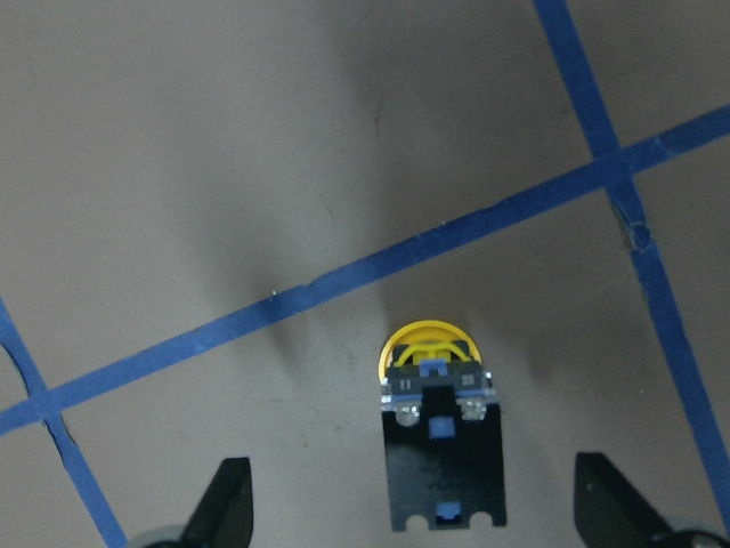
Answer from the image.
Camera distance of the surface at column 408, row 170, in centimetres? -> 19 centimetres
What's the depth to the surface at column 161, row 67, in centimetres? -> 19 centimetres
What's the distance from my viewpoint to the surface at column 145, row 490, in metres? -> 0.22 metres
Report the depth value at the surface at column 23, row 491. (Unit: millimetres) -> 224 millimetres
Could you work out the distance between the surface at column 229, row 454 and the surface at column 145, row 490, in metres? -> 0.04 metres
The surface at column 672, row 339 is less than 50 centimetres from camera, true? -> Yes
